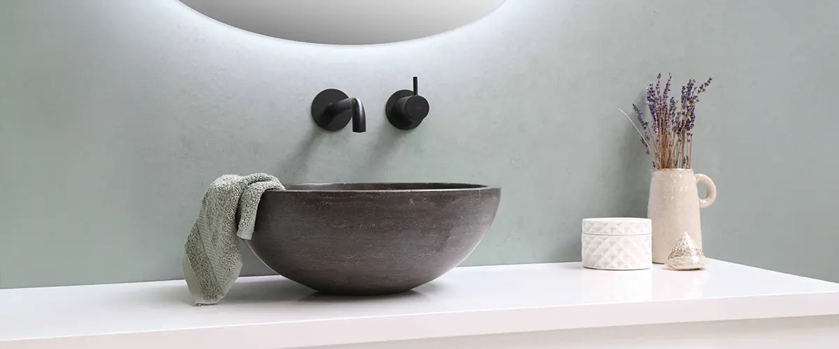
Between the stone vessel sink and the lavender bunch, the object deeper in the scene is the lavender bunch.
In this image, the depth of the textured white lid near (617, 226) is roughly 1.77 metres.
Weighing the ceramic jar with lid near (617, 243) against point (432, 260) for camera distance, the nearer is point (432, 260).
Relative to the camera, the folded towel near (221, 234) sits at a depth of 1.48 metres.
The image puts the cream ceramic pitcher near (676, 207) at a depth of 1.84 metres.
Point (819, 141) and point (79, 98) differ in depth, and the closer of them is point (79, 98).
